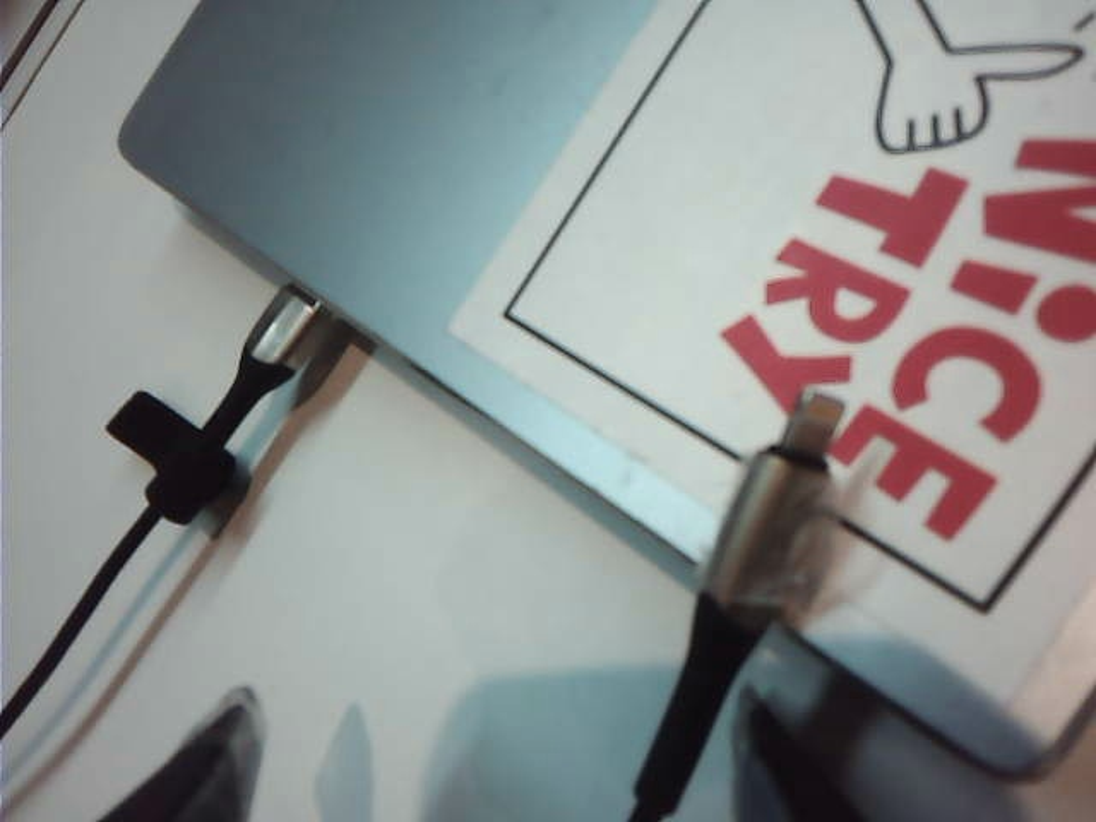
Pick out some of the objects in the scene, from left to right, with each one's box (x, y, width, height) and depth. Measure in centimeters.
1. black velcro cable tie: [106, 392, 129, 132]; 15.9 cm
2. silver laptop: [120, 0, 973, 772]; 14.8 cm

